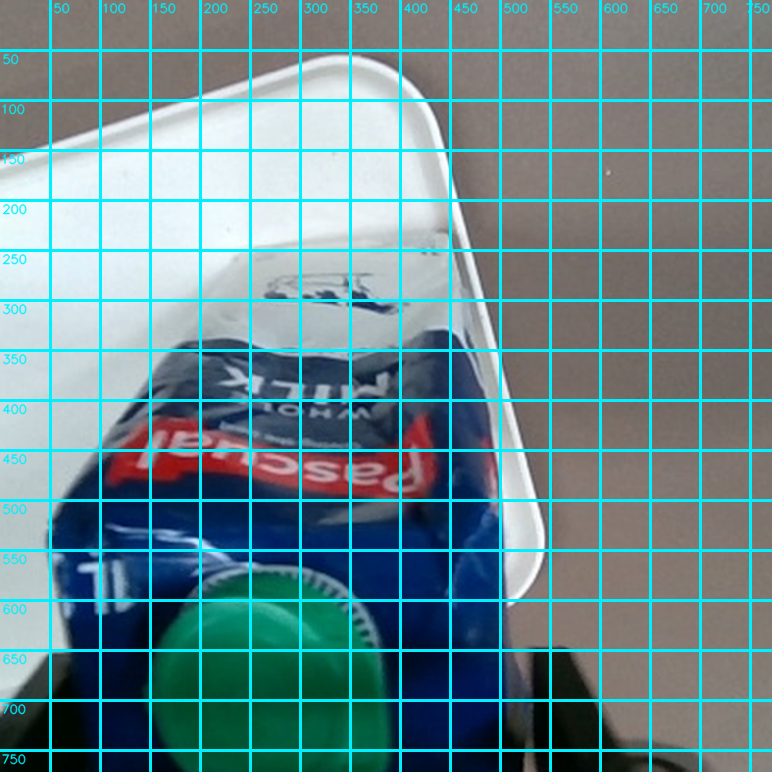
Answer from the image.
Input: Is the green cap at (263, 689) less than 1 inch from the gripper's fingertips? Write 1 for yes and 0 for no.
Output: 0
